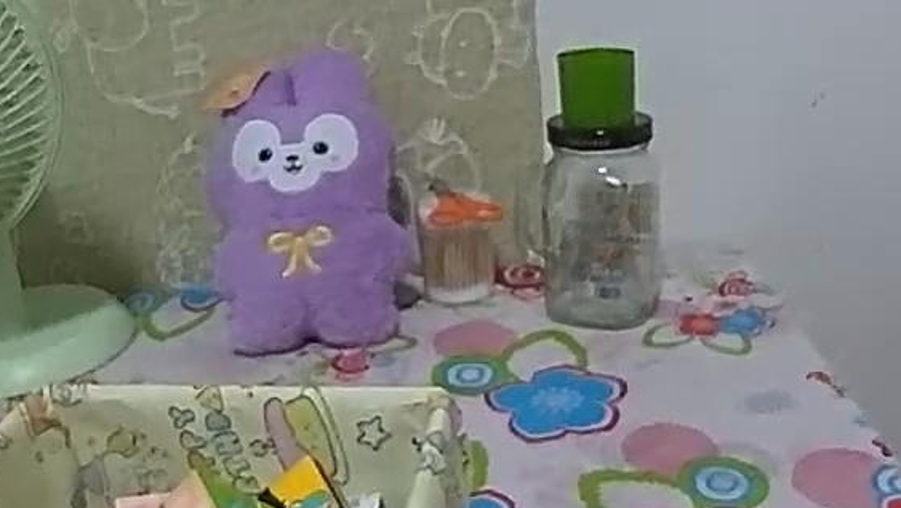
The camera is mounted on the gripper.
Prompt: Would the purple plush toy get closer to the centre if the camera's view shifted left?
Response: yes

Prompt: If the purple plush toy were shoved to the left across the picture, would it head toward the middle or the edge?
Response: the edge

